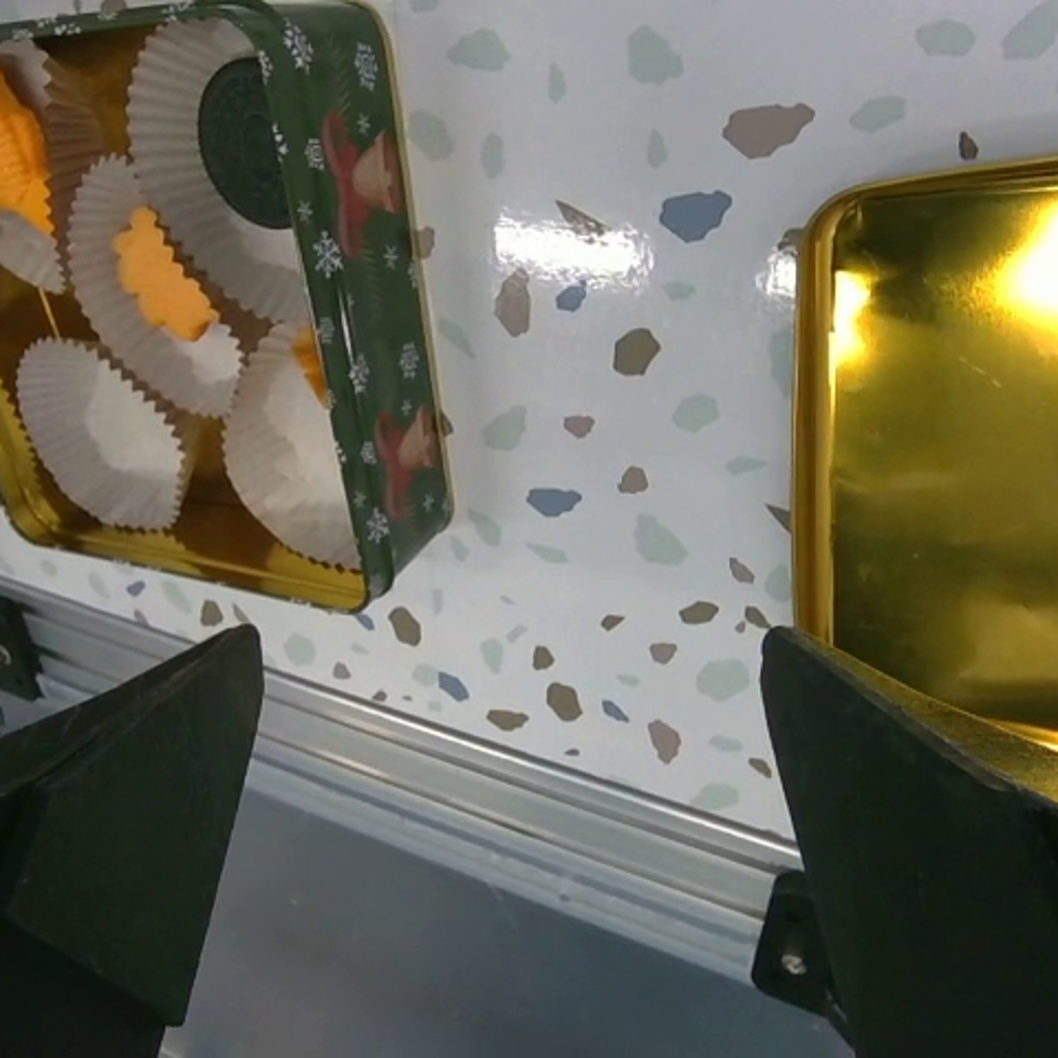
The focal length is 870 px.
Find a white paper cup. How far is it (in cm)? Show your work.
Pixel: (111, 450)
Opposite edges: (21, 365), (177, 511)
Size in the image = √((177 - 21)² + (511 - 365)²) = 214 px
Real size ≈ 7.7 cm
Distance = focal length × real size / size in the image = 870 × 7.7 / 214 = 31.3 cm
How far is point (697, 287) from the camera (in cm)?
23.4
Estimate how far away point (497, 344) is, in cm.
26.9
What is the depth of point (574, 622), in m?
0.313
